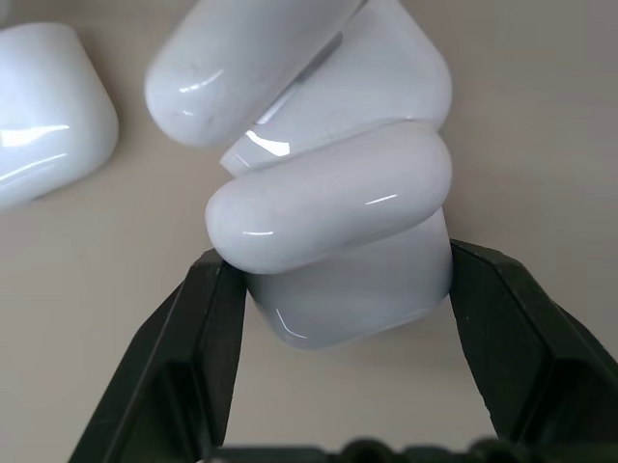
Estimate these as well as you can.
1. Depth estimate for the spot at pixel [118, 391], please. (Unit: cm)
5.9 centimeters, roughly.
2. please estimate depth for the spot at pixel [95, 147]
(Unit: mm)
The spot at pixel [95, 147] sits about 93 millimeters away.
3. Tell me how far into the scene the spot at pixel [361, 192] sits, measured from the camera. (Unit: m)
0.067 meters.
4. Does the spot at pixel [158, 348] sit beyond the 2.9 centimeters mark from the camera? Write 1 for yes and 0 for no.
1
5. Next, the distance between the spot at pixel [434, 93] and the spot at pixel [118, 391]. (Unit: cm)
Best guess: 7.7 centimeters.
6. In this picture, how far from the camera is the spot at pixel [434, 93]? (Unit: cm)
7.5 centimeters or so.
